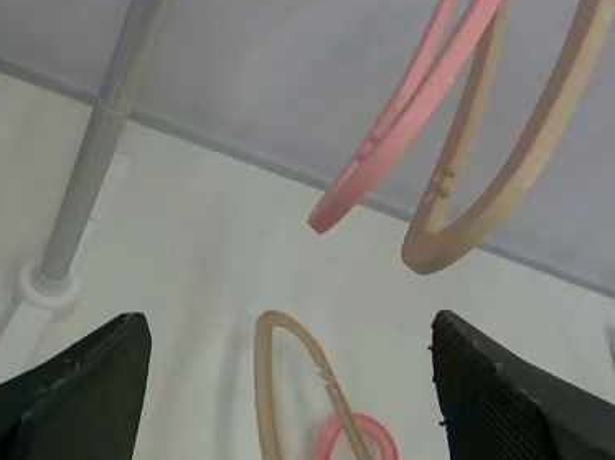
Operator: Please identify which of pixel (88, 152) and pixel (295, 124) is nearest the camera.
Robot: pixel (88, 152)
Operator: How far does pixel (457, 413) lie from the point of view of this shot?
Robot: 128mm
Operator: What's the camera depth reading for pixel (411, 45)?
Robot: 719mm
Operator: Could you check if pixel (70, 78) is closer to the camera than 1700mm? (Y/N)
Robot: Y
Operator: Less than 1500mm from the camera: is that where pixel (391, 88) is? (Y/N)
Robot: Y
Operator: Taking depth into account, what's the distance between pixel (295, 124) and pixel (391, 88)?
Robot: 126mm
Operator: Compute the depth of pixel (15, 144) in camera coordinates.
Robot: 686mm
